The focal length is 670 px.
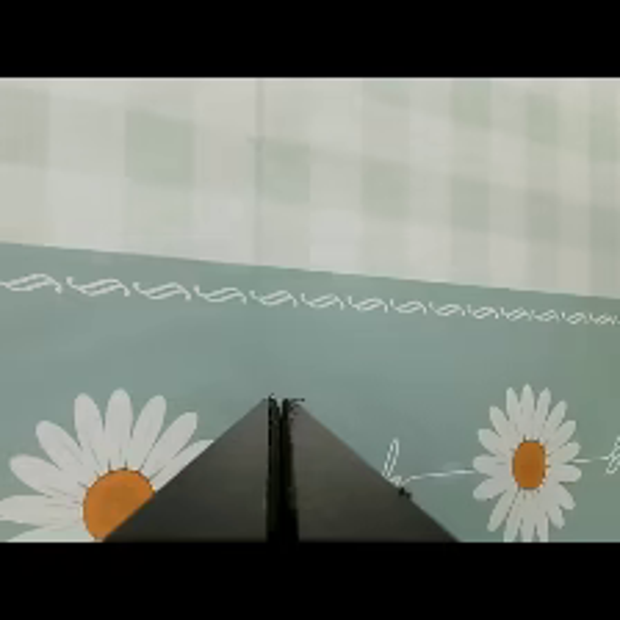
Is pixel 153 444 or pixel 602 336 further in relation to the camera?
pixel 602 336

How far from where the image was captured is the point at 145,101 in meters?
0.357

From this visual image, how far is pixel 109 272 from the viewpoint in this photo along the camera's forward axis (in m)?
0.345

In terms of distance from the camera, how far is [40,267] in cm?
32.8

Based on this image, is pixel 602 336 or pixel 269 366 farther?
pixel 602 336

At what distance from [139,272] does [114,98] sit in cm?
9.2

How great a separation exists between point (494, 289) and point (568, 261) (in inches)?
3.45

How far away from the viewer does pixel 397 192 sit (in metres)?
0.444

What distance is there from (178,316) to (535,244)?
0.295 meters

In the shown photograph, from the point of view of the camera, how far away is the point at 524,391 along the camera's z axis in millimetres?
500

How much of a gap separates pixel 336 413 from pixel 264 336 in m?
0.070

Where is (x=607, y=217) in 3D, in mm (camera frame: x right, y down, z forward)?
(266, -87, 555)

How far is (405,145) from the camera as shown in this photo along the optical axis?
1.472 feet

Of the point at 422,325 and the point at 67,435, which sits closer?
the point at 67,435

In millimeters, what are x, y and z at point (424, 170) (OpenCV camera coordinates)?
(93, -104, 457)

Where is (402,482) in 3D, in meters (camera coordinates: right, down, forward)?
(0.075, 0.107, 0.438)

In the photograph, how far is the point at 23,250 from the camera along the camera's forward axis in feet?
1.065

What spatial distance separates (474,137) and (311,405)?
0.768ft

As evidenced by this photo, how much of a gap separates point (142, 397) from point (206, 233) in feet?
0.318

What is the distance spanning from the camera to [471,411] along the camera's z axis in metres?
0.472

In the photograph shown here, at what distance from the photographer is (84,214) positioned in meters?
0.340
